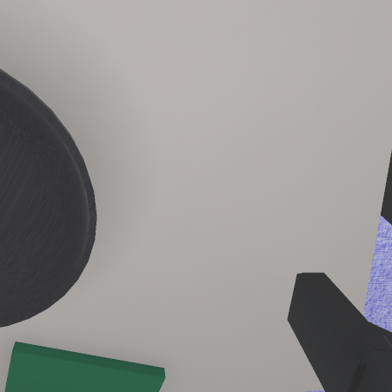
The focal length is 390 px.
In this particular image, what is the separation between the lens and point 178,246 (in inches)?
8.22

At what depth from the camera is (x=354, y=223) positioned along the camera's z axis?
219 mm

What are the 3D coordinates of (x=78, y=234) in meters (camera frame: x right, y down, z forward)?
(-0.053, 0.017, 0.168)

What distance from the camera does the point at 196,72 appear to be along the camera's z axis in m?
0.168

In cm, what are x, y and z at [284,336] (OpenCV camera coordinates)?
(5.4, 8.8, 25.3)

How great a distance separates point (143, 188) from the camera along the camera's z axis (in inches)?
7.45

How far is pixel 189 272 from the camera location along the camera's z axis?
0.716ft

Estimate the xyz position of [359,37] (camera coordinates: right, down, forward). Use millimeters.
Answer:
(66, -65, 174)

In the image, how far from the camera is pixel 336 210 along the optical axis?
0.214m

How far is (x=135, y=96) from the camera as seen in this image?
0.168m

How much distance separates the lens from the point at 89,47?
155mm

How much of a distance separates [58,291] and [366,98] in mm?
163

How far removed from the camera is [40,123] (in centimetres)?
15.0
